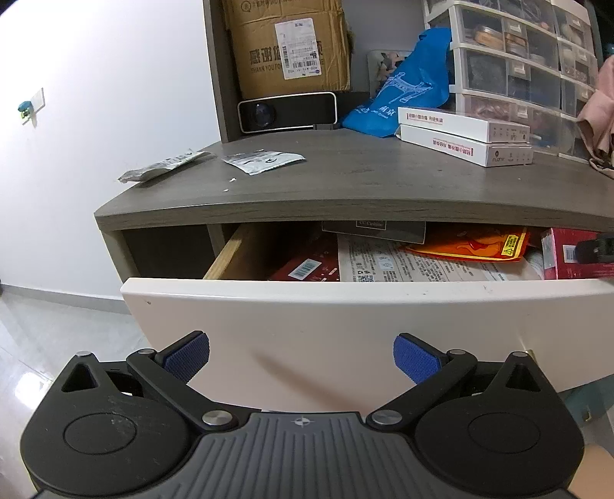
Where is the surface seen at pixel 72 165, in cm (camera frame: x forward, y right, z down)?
(83.7, -94.1, -40.9)

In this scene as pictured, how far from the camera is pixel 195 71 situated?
2.121 feet

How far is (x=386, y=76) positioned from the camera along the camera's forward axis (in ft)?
1.85

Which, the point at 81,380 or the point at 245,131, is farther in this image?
the point at 245,131

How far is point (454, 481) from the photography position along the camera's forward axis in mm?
36

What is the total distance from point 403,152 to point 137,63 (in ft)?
2.86

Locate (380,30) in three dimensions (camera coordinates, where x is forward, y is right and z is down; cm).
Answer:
(50.5, 18.8, -57.0)

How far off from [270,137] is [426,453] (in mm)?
548

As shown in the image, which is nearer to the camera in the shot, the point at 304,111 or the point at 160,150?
the point at 304,111

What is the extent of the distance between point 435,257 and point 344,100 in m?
0.44

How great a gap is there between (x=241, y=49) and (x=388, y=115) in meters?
0.33

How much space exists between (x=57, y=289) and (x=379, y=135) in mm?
1906

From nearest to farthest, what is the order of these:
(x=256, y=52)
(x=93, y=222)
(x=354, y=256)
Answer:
1. (x=354, y=256)
2. (x=256, y=52)
3. (x=93, y=222)

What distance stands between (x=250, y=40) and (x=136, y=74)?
0.50 metres

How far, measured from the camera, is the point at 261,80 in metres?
0.49

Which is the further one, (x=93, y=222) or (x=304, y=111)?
(x=93, y=222)

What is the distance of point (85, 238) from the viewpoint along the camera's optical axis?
3.392ft

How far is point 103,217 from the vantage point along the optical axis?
0.792 feet

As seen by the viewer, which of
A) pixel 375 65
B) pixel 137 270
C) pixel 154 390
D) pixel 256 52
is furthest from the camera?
pixel 375 65

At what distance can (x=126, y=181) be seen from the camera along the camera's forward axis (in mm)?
299

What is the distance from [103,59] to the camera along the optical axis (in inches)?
23.83

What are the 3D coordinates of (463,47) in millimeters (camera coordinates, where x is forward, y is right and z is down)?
(312, 264, -358)

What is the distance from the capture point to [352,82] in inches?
23.60
